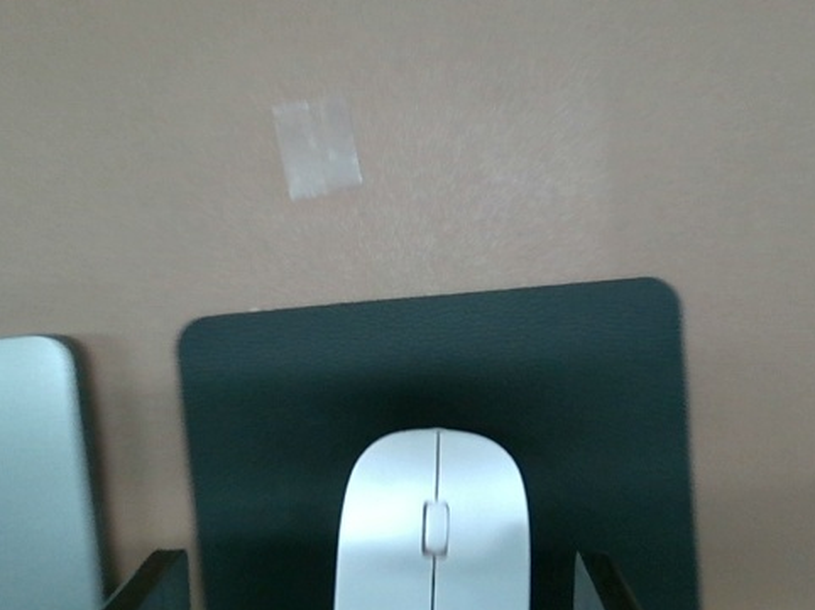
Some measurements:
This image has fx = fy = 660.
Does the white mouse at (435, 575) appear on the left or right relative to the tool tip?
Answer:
Right, I think.
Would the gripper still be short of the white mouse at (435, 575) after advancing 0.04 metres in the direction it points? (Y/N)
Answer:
N
